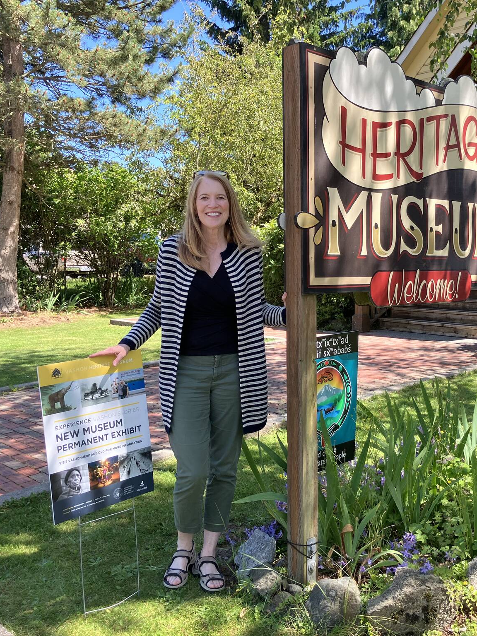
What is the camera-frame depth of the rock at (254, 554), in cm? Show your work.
Edge pixels: (255, 529), (254, 580)
True span across the view ≈ 23.9 cm
Apparent span = √((255 − 254)² + (580 − 529)²) = 51 px
Focal length ≈ 600 px
Depth = focal length × true span / apparent span = 600 × 23.9 / 51 = 281.2 cm
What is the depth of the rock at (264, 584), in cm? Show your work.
Edge pixels: (256, 592), (279, 574)
True span across the view ≈ 13.4 cm
Apparent span = √((279 − 256)² + (592 − 574)²) = 29 px
Depth = focal length × true span / apparent span = 600 × 13.4 / 29 = 277.2 cm
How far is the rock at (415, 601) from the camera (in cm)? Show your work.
Edge pixels: (366, 608), (453, 609)
True span across the view ≈ 35.8 cm
Apparent span = √((453 − 366)² + (609 − 608)²) = 87 px
Depth = focal length × true span / apparent span = 600 × 35.8 / 87 = 246.9 cm
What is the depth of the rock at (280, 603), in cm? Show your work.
Edge pixels: (287, 591), (268, 612)
True span across the view ≈ 12.3 cm
Apparent span = √((287 − 268)² + (612 − 591)²) = 28 px
Depth = focal length × true span / apparent span = 600 × 12.3 / 28 = 263.6 cm
